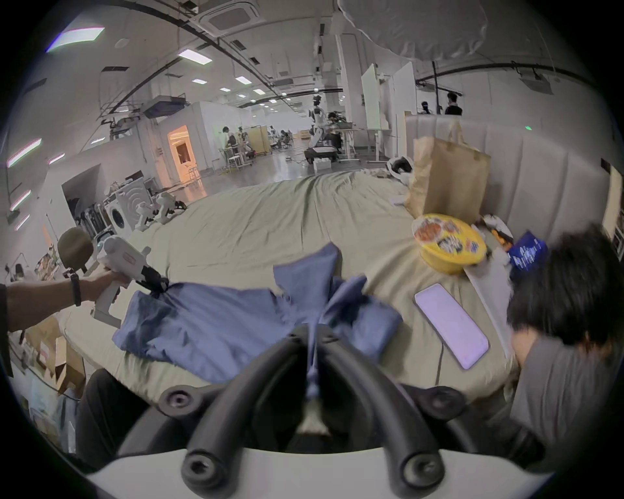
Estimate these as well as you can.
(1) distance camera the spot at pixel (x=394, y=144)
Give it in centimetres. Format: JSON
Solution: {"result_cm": 302}
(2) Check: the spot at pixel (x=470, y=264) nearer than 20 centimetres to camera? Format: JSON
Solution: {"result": false}
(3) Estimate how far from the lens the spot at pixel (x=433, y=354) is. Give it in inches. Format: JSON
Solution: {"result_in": 8}
